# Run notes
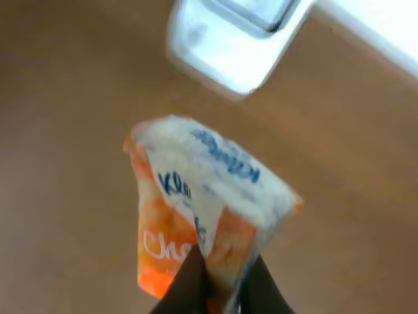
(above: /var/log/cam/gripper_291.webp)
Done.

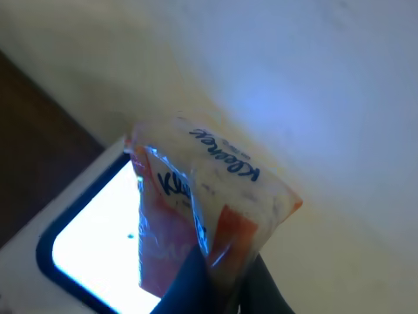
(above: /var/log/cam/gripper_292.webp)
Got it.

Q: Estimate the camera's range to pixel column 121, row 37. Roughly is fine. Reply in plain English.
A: The estimated depth of pixel column 121, row 37 from the camera is 200 millimetres.
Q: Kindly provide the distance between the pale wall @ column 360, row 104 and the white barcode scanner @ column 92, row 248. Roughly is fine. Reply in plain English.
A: The white barcode scanner @ column 92, row 248 lies at a distance from the pale wall @ column 360, row 104 of about 165 millimetres.
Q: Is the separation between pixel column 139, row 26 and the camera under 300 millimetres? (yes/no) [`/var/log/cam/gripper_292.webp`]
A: yes
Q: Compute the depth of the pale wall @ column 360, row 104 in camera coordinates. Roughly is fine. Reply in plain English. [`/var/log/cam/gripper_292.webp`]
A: Seen from the camera, the pale wall @ column 360, row 104 lies at a depth of 159 millimetres.
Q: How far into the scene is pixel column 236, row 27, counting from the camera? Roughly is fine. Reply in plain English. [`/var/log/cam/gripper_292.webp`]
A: The camera sees pixel column 236, row 27 at a depth of 166 millimetres.
